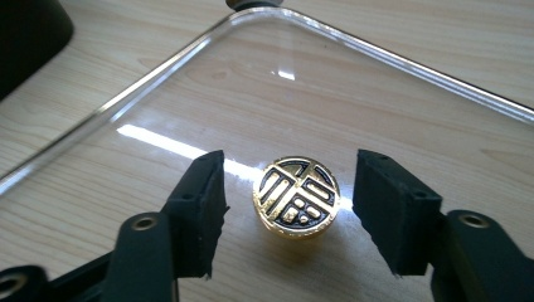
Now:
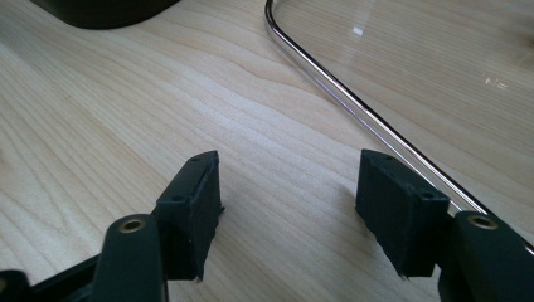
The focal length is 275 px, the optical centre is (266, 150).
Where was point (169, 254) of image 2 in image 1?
on the gripper
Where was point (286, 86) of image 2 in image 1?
out of view
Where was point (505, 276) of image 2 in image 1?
on the gripper
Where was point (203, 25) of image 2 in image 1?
out of view
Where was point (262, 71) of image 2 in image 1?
out of view
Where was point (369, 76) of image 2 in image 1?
out of view
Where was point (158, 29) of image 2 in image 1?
out of view
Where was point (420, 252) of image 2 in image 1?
on the gripper
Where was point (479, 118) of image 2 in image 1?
out of view
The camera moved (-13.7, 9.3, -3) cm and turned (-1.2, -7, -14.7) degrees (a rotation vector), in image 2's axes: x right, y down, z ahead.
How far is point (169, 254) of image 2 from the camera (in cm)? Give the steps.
In image 1: it moves with the camera, so can't triangulate
Estimated depth ≈ 6.4 cm
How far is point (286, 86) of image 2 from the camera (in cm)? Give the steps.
In image 1: out of view, so can't triangulate
Estimated depth ≈ 14.0 cm
